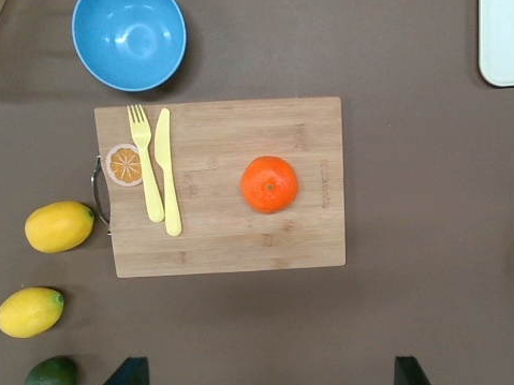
Q: Sideways, where's the orange at (268,179) compared to the fingertips?
1) 2.9 cm to the left
2) 2.9 cm to the right
A: 1) 2.9 cm to the left
Q: Q: Based on the wrist camera image, which vertical direction must the end effector shift to point directly at the orange at (268,179)?
1) up
2) down
A: 1) up
Q: Depth reading at the orange at (268,179)?
1) 52.1 cm
2) 103.8 cm
3) 73.5 cm
A: 1) 52.1 cm
